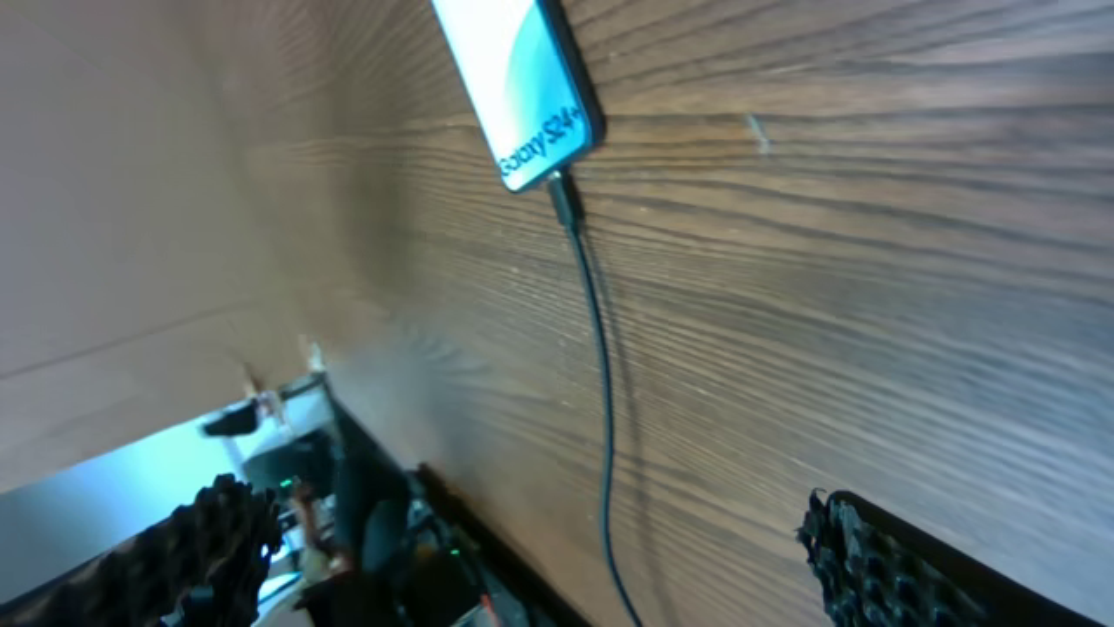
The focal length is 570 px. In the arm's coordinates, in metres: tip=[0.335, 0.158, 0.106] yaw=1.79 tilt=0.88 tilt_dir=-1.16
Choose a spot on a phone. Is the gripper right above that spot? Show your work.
Phone: at (509, 35)
Where the gripper would land: (876, 290)
Gap right in the image ≈ -0.160 m
Gap up in the image ≈ 0.049 m
Image right, in the arm's axes = (cos(yaw), sin(yaw)) = (cos(1.79), sin(1.79)) = (-0.217, 0.976)
Image up, in the arm's axes = (-sin(yaw), cos(yaw)) = (-0.976, -0.217)
Move = gap right × image right + gap up × image up = -0.160 × (-0.217, 0.976) + 0.049 × (-0.976, -0.217) = (-0.013, -0.167) m
Target = tip + move = (0.335, 0.158) + (-0.013, -0.167) = (0.322, -0.009) m
Length of the move = √((-0.013)² + (-0.167)²) = 0.168 m
Lined up (within 0.02 m)? 0.168 ≥ 0.02, so no
